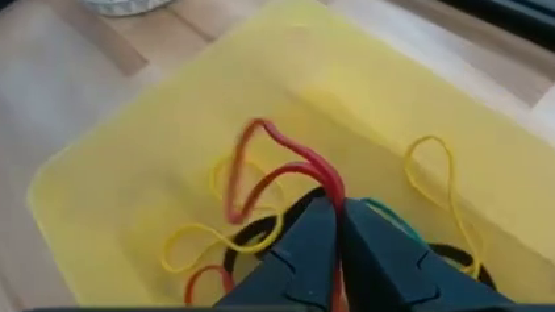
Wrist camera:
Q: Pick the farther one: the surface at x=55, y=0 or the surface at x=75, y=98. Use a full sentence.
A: Of the surface at x=55, y=0 and the surface at x=75, y=98, the more distant from the viewpoint is the surface at x=55, y=0.
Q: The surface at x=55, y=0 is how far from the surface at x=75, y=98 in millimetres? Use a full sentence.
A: Measured point to point, the surface at x=75, y=98 and the surface at x=55, y=0 are 149 millimetres apart.
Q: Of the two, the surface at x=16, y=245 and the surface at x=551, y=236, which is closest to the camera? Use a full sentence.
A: Of the surface at x=16, y=245 and the surface at x=551, y=236, the shallower in depth is the surface at x=551, y=236.
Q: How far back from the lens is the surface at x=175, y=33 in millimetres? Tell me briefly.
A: The depth of the surface at x=175, y=33 is 366 millimetres.
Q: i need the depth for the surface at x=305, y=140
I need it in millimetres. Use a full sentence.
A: Judging by eye, the surface at x=305, y=140 is 278 millimetres from the camera.
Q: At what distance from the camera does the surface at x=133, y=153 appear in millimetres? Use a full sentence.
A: Judging by eye, the surface at x=133, y=153 is 252 millimetres from the camera.
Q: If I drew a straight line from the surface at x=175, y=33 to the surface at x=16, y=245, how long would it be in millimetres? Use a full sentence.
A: The vector from the surface at x=175, y=33 to the surface at x=16, y=245 has a length of 197 millimetres.
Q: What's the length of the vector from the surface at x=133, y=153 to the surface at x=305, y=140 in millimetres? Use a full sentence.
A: From the surface at x=133, y=153 to the surface at x=305, y=140 it is 105 millimetres.
